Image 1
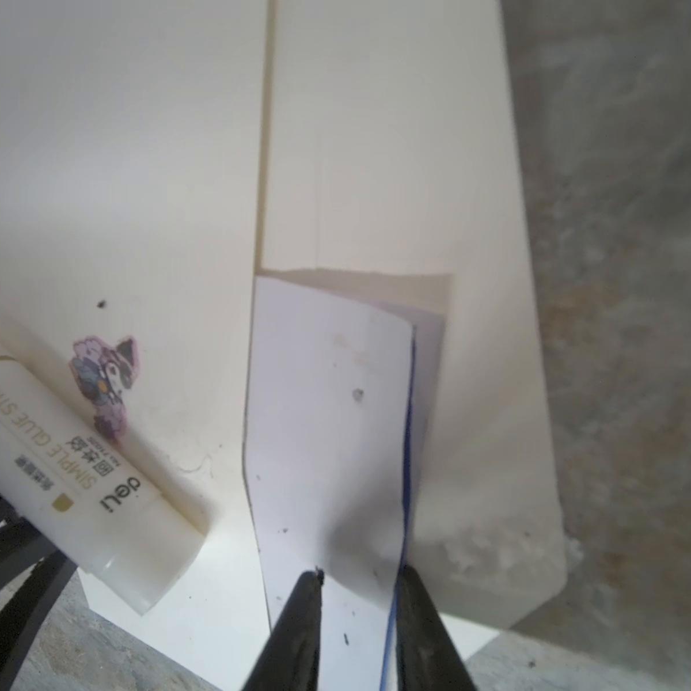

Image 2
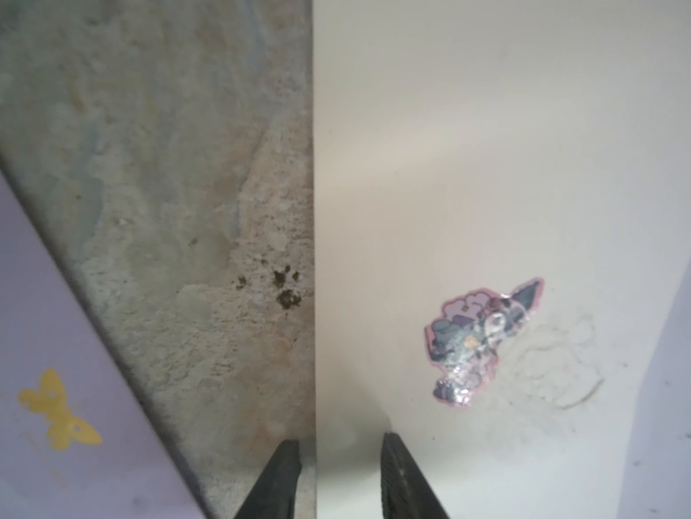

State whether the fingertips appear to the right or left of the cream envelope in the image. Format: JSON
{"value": "left"}
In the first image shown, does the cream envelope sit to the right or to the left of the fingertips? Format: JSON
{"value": "left"}
